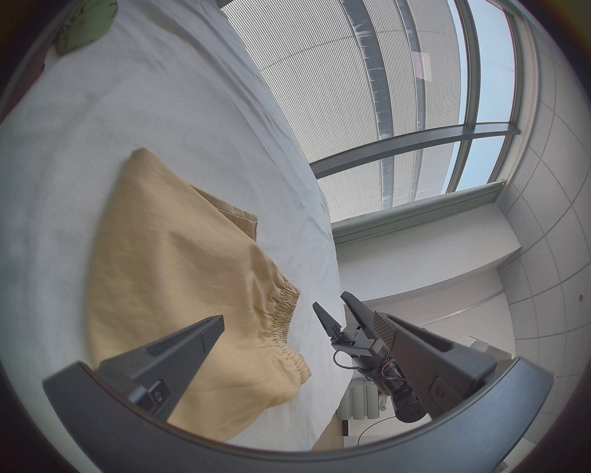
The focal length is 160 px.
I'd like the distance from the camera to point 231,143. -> Roughly 257mm
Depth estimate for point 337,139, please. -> Roughly 1153mm
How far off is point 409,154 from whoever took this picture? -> Roughly 1130mm
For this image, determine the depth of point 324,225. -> Roughly 1005mm
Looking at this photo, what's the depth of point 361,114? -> Roughly 964mm
